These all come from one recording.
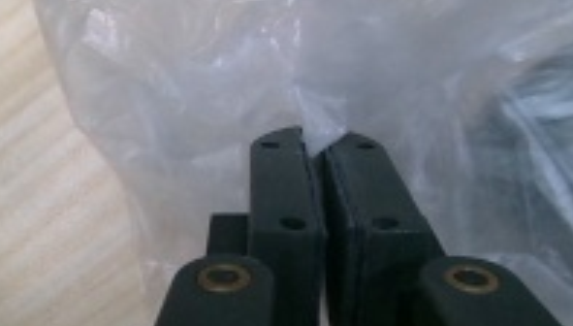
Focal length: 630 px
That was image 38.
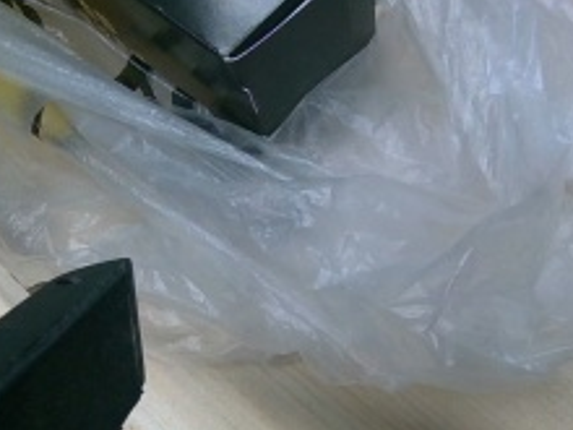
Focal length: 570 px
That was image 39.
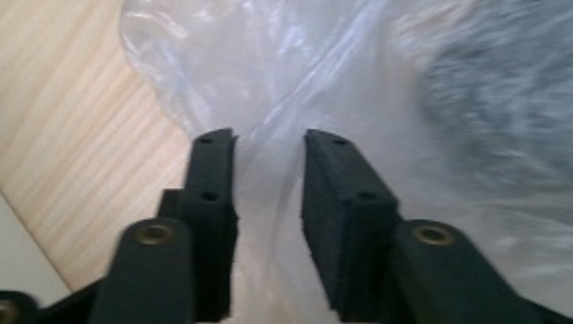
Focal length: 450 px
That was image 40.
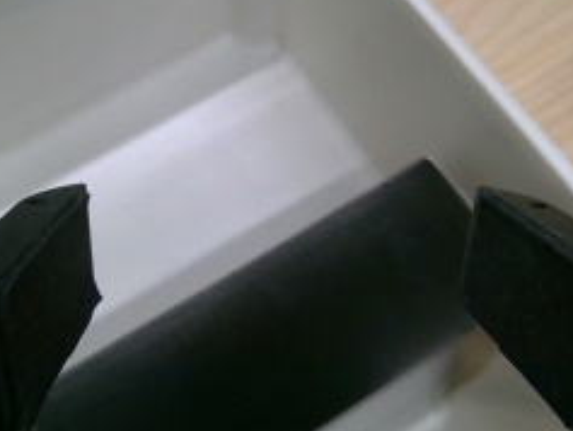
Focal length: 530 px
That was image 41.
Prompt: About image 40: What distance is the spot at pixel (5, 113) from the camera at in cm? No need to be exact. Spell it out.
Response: Nineteen centimetres

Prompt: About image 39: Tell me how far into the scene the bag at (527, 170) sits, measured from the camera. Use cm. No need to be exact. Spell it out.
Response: Sixteen centimetres

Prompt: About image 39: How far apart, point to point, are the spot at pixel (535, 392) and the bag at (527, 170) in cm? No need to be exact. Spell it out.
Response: Six centimetres

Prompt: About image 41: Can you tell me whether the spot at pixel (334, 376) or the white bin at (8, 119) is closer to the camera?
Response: The spot at pixel (334, 376)

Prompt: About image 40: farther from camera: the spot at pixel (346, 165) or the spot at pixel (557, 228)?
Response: The spot at pixel (557, 228)

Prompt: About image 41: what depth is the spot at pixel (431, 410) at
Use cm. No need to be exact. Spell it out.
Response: Nineteen centimetres

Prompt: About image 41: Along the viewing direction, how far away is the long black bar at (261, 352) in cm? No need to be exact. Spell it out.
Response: Fourteen centimetres

